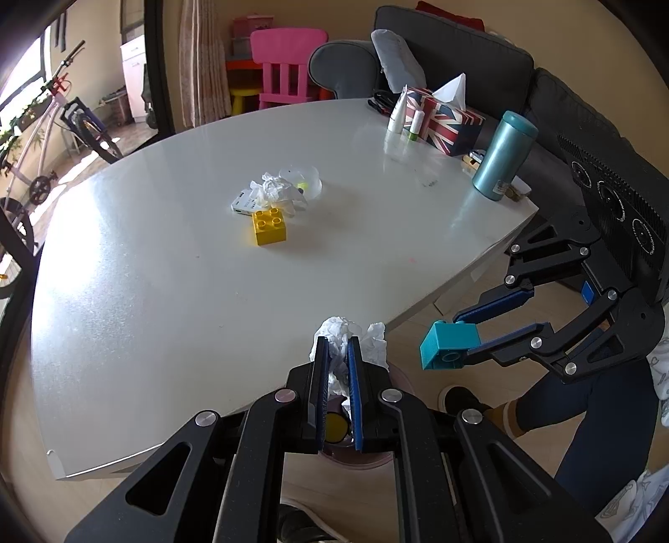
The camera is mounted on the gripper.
is the point at (393,229) further away than 18 cm from cam
Return a boolean.
true
Tell me how far into the scene the point at (213,264) sits, measured from the camera. (Unit: centimeters)
23.8 cm, roughly.
What's the straight distance from the point at (463,392) over to the point at (511,354)? (Unit: centimeters)
Roughly 58.0 cm in a straight line.
Which sits further from the lens, the point at (324,357) or the point at (463,392)?
The farther one is the point at (463,392).
distance camera the point at (373,438)
(Unit: centimeters)
It's about 6.5 cm away.
